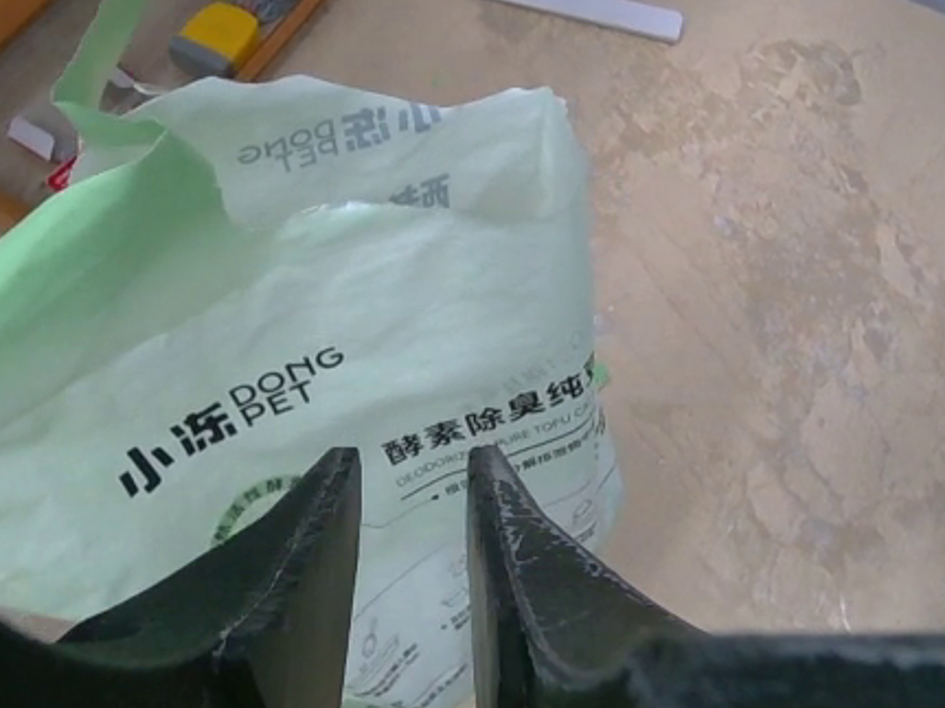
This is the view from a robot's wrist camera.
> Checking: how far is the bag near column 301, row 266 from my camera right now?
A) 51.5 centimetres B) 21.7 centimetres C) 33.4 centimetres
B)
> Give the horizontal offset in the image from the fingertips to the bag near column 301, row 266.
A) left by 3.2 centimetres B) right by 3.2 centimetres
A)
